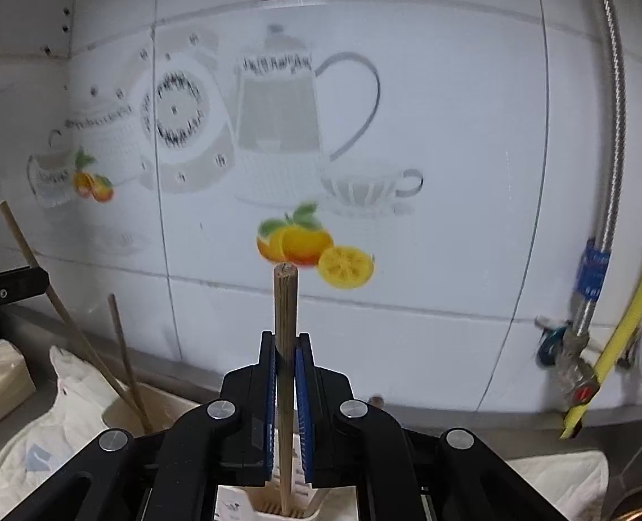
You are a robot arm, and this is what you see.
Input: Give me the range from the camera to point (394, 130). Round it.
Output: 24cm
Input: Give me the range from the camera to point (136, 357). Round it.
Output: 36cm
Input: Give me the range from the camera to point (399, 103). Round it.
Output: 23cm
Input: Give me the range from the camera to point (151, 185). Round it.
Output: 29cm
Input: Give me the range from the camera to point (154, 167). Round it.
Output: 28cm
